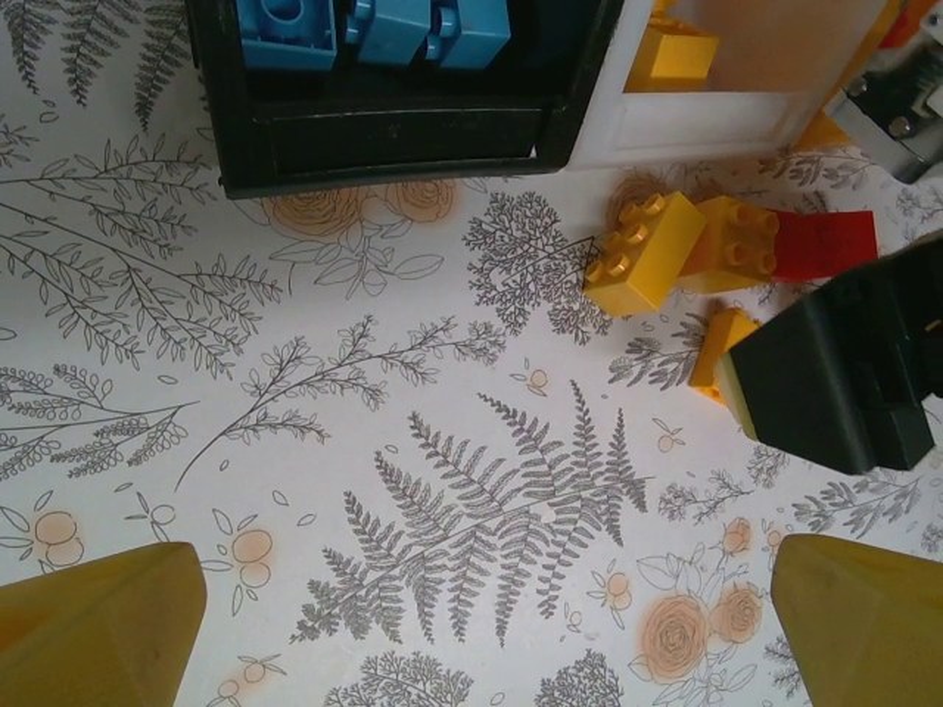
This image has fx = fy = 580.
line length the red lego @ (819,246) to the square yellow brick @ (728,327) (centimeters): 6
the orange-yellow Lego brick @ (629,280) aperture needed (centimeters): 3
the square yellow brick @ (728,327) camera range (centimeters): 27
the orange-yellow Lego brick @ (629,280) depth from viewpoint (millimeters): 223
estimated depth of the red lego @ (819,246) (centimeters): 28
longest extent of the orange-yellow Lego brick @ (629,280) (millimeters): 55
